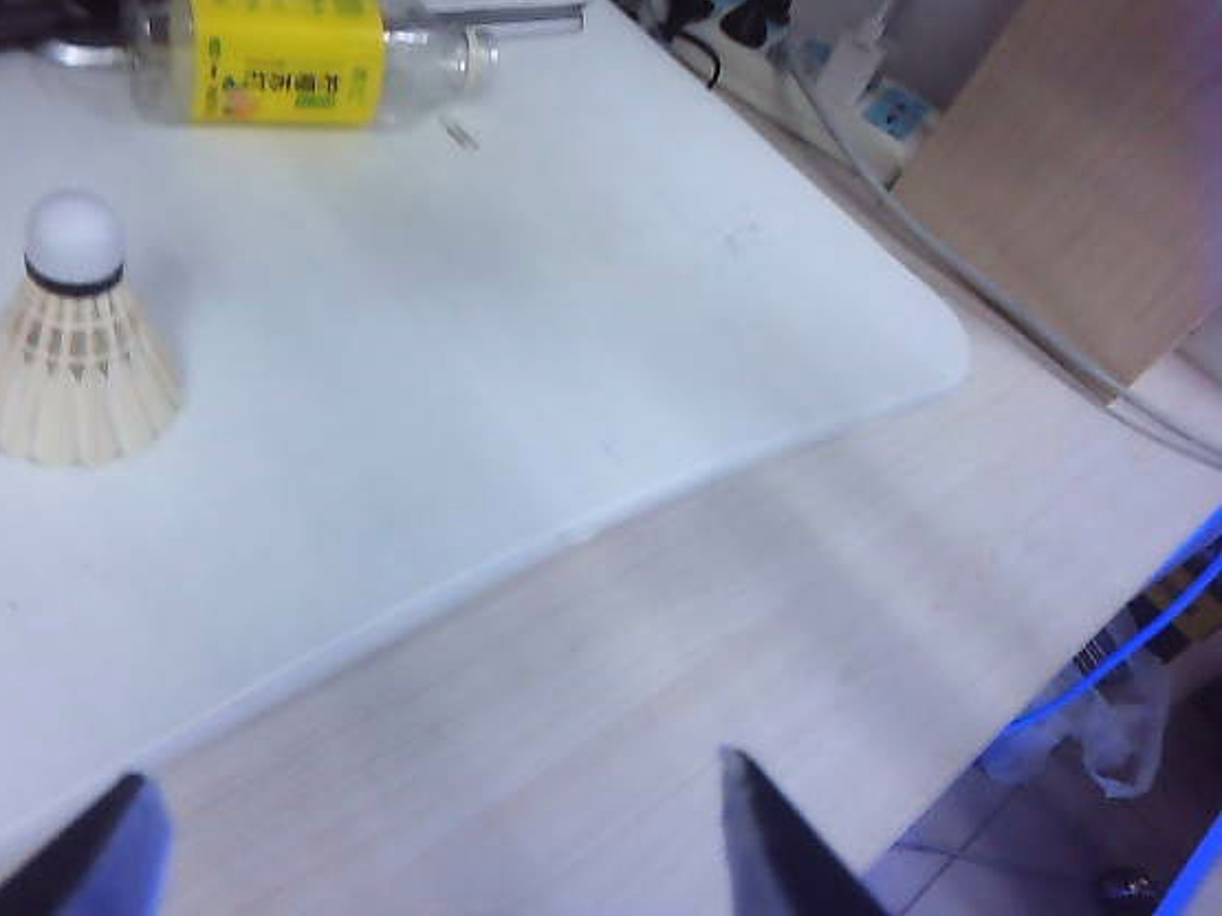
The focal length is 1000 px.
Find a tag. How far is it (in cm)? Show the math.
Pixel: (289, 47)
Endpoints: (194, 43), (384, 48)
Size in the image = √((384 - 194)² + (48 - 43)²) = 190 px
Physical size ≈ 8.1 cm
Distance from the camera = focal length × physical size / size in the image = 1000 × 8.1 / 190 = 42.6 cm
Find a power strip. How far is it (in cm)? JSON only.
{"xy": [886, 124], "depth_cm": 72.3}
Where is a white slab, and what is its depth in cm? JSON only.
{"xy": [461, 355], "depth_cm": 41.0}
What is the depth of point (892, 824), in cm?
39.6
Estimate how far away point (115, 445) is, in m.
0.326
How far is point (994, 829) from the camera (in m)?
1.260
